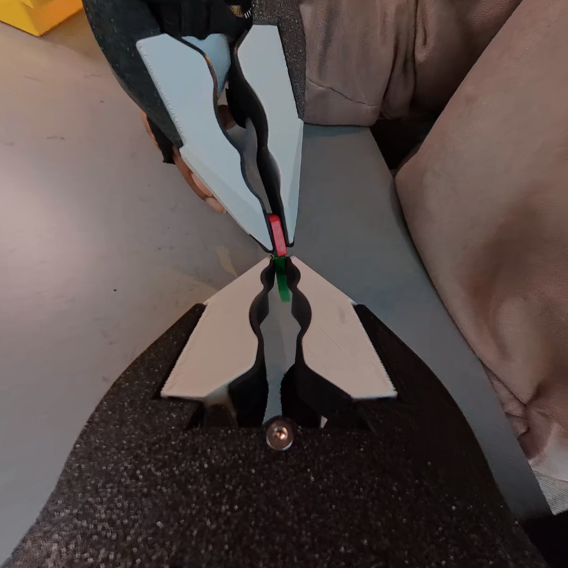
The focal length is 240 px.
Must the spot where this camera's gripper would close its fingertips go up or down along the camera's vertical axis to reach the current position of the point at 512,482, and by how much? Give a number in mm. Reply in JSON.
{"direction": "down", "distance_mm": 161}

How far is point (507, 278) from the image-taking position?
0.18 metres

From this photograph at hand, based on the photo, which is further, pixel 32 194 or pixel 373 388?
pixel 32 194

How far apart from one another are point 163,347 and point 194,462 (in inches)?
1.55

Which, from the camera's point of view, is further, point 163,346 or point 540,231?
point 540,231

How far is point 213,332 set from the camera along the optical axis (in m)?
0.08

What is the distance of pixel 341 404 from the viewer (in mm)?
64

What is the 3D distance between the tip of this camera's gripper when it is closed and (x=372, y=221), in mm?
136

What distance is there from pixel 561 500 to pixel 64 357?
0.36m

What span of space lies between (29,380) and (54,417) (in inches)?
1.01

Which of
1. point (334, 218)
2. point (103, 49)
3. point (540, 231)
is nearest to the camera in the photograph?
point (103, 49)

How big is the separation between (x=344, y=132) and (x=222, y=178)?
0.24 meters

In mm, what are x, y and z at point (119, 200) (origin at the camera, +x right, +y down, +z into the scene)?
(-127, -65, 184)

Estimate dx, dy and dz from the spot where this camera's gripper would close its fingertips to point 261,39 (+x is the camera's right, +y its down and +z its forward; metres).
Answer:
(-0.010, -0.101, -0.041)

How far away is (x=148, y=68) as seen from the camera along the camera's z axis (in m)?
0.10

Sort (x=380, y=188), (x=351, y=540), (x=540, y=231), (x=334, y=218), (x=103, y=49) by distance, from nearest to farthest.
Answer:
(x=351, y=540) → (x=103, y=49) → (x=540, y=231) → (x=334, y=218) → (x=380, y=188)

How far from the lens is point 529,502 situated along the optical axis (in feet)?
0.57

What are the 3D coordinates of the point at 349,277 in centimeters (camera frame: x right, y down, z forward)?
(5.8, -0.6, 21.0)

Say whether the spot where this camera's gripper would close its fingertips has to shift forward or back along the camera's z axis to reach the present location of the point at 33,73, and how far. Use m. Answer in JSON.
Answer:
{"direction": "forward", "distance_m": 0.053}

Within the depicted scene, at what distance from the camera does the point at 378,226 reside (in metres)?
0.24

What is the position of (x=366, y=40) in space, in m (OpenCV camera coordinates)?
(0.080, -0.237, 0.231)

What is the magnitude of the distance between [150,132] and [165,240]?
0.08 m

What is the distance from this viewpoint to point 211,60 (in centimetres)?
12.3

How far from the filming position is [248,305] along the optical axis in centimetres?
9.6

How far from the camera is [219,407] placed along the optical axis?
6.1cm

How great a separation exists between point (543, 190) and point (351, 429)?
0.685 ft

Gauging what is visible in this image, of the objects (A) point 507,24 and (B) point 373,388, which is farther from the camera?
(A) point 507,24
